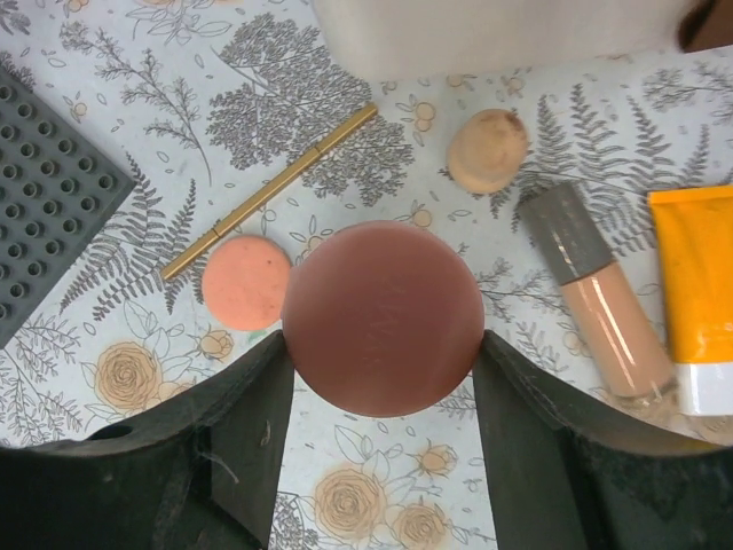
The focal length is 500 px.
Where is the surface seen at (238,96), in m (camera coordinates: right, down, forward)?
(-0.073, -0.102, 0.288)

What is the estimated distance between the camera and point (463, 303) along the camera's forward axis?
13.9 cm

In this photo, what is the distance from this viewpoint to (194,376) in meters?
0.286

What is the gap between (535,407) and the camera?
86 millimetres

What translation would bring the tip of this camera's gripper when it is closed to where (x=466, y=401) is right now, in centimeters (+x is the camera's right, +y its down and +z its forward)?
(5.0, 5.0, 12.1)

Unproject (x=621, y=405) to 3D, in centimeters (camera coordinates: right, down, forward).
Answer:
(13.8, 7.0, 26.1)

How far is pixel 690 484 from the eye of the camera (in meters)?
0.045

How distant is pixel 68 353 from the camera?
29.5 cm

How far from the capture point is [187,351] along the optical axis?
0.943 feet

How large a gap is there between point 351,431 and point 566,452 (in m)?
0.219

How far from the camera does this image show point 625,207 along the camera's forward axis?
264mm

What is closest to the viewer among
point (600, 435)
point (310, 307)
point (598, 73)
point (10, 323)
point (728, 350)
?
point (600, 435)

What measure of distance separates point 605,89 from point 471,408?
0.623ft

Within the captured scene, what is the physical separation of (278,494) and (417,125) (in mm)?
222

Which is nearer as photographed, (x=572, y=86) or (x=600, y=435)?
(x=600, y=435)

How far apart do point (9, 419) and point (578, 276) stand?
33.1 cm

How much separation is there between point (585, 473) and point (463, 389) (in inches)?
8.37

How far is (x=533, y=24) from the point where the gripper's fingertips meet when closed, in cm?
11.9

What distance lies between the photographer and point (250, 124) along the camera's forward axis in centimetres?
28.7

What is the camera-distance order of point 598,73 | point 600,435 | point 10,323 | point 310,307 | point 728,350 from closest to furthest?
point 600,435 → point 310,307 → point 728,350 → point 598,73 → point 10,323

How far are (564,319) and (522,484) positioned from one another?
191 mm

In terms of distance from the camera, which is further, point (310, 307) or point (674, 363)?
point (674, 363)

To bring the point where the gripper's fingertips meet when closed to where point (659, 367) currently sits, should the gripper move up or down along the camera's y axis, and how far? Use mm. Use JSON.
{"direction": "down", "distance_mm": 25}

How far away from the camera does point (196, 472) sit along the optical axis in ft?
0.239

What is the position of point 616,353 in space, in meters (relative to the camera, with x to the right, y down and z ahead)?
(0.123, 0.039, 0.238)

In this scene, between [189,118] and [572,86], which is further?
[189,118]

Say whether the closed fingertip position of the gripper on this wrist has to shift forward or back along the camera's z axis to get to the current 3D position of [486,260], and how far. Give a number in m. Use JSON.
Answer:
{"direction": "forward", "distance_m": 0.122}
